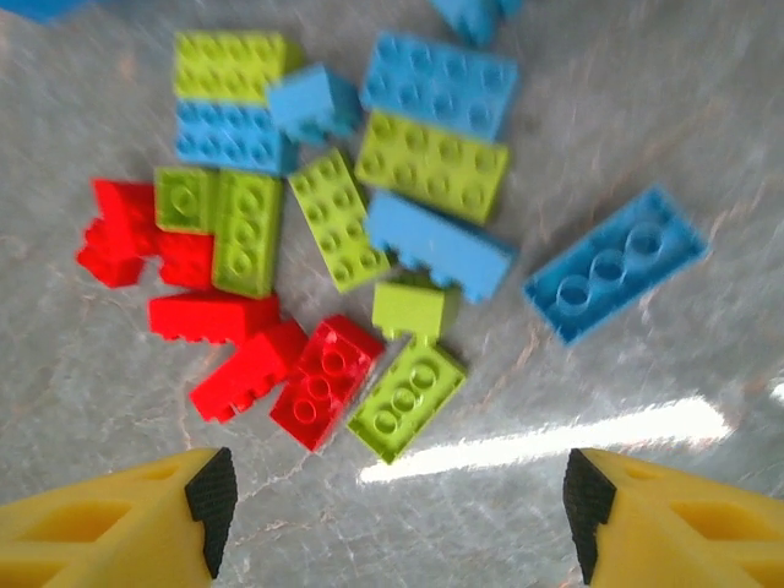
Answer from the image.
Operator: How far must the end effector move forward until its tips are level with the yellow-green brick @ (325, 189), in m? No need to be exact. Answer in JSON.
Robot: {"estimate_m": 0.17}
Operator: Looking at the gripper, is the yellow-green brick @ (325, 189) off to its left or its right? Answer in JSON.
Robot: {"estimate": "left"}
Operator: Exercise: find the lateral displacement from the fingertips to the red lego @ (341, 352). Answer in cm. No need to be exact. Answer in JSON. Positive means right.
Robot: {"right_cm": -3}
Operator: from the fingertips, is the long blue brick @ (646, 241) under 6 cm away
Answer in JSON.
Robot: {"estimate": false}
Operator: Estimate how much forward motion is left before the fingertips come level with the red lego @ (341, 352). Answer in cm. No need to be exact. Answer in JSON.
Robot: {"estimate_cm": 13}
